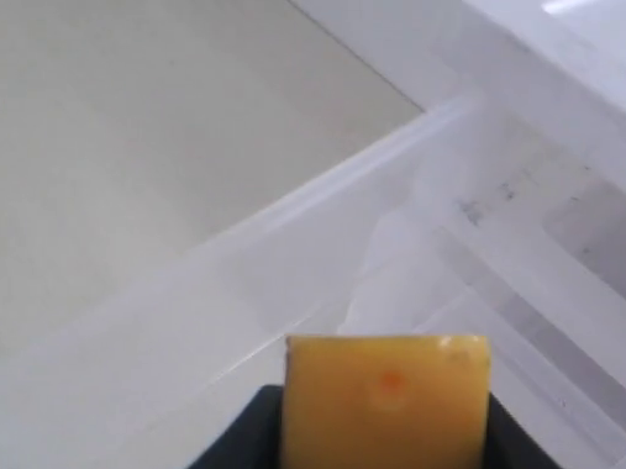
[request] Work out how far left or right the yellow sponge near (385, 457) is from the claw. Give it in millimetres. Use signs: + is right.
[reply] 1
